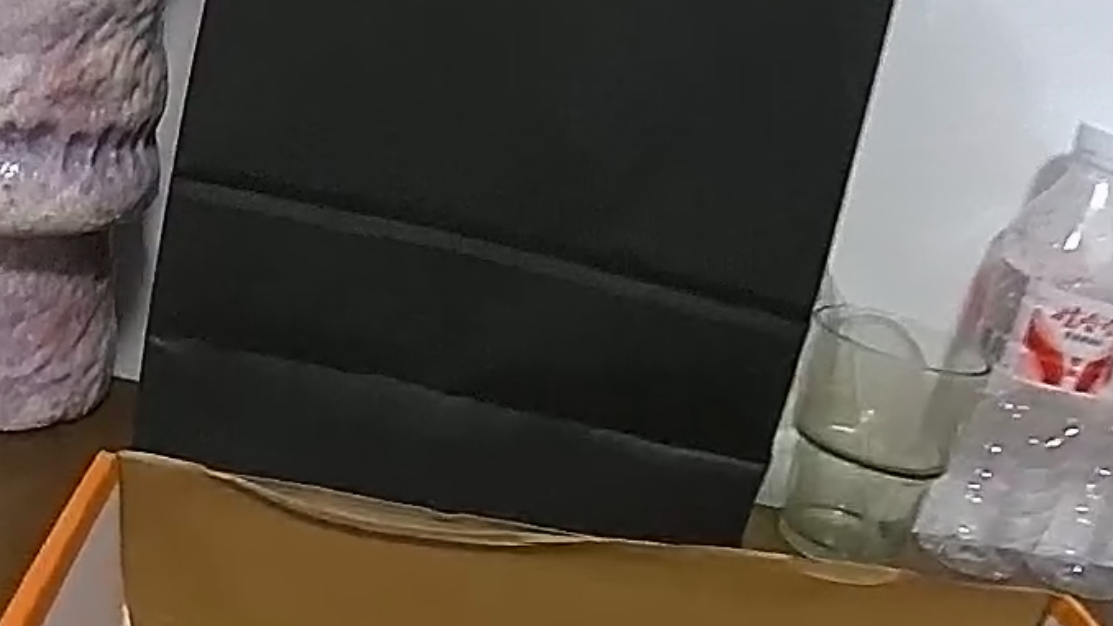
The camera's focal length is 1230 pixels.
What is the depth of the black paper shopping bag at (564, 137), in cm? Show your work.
True span ~ 24.9 cm
Opposite edges: (195, 55), (844, 200)
Span in the image = sqrt((844 - 195)**2 + (200 - 55)**2) = 665 px
Distance = focal length * true span / span in the image = 1230 * 24.9 / 665 = 46.1 cm
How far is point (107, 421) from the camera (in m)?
0.531
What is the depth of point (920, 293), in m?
0.584
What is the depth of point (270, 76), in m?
0.438
